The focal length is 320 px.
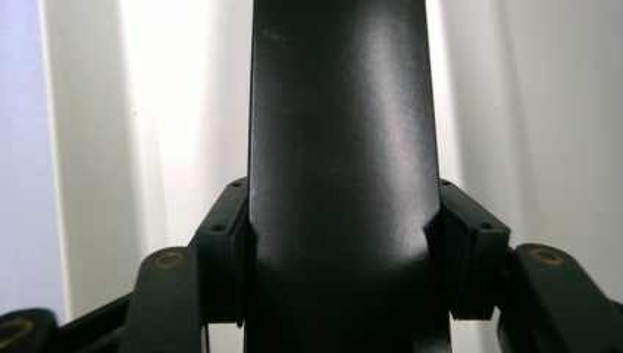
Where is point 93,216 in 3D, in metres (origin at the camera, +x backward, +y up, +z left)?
(-0.134, -0.017, 0.092)

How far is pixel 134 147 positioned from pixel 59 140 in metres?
0.029

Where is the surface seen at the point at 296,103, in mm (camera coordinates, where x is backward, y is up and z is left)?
(-84, 19, 4)

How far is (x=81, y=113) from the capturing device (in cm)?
13.3

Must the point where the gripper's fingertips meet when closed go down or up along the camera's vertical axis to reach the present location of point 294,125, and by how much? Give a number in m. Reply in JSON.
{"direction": "up", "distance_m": 0.022}

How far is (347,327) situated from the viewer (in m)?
0.076

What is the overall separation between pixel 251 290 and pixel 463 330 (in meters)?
0.128

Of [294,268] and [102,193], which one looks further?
[102,193]

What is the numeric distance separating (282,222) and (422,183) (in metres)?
0.037

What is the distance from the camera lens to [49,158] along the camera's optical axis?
145 mm

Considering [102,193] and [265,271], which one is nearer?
[265,271]

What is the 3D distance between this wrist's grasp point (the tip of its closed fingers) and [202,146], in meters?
0.073

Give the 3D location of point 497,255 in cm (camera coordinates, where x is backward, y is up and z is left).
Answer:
(-6.9, -1.7, -4.1)

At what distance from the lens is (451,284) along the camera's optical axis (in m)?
0.076

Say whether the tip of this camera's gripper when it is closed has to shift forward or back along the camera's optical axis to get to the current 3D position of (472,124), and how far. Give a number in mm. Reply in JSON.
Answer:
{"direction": "forward", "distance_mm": 45}

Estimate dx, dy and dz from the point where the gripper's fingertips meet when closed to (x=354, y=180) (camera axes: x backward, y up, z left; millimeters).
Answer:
(31, 8, -2)

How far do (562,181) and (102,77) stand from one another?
0.226 meters

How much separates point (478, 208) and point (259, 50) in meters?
0.069

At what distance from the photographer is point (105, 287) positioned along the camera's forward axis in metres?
0.136

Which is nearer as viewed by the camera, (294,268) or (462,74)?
(294,268)

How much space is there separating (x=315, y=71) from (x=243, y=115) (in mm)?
73

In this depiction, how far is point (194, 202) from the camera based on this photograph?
0.148 metres

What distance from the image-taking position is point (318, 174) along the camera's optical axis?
0.266ft

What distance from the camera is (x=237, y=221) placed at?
76 mm

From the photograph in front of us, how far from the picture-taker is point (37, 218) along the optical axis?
0.474 ft
